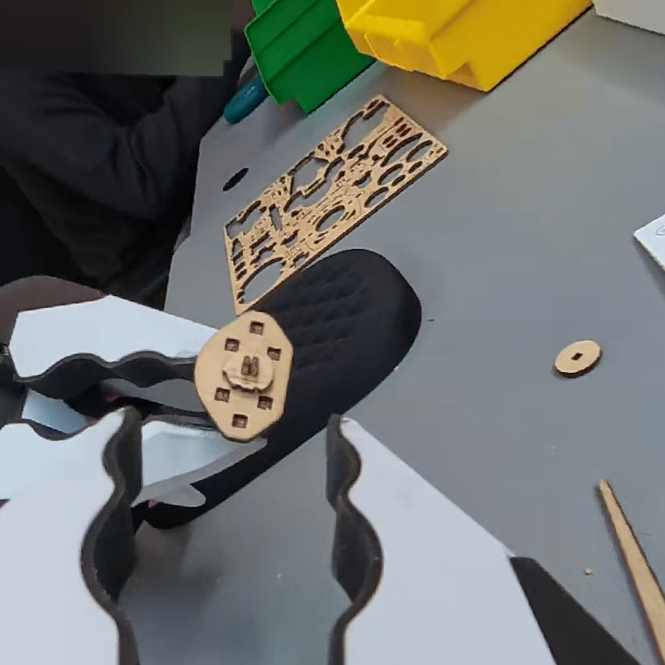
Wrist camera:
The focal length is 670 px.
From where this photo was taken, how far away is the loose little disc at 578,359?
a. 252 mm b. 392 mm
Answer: a
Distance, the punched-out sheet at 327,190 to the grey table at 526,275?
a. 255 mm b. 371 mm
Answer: a
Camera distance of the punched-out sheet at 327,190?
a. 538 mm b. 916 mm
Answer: a
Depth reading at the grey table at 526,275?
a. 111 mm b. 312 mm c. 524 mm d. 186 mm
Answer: b
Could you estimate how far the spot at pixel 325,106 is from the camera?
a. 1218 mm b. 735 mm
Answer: b
